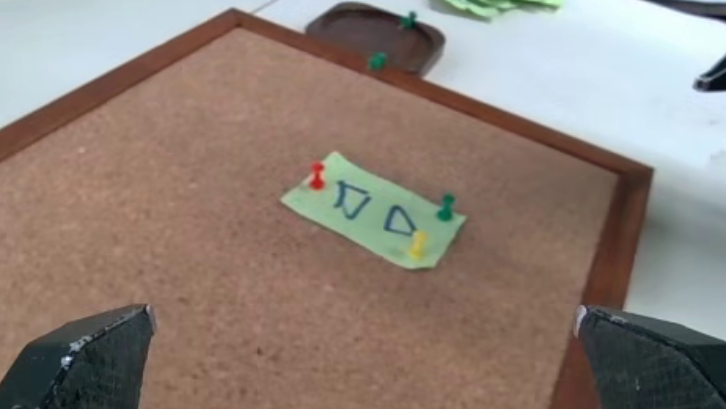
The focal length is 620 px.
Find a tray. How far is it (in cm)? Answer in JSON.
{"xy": [377, 36], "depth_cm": 43.7}
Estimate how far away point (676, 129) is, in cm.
41.1
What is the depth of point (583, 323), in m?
0.098
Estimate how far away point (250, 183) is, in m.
0.294
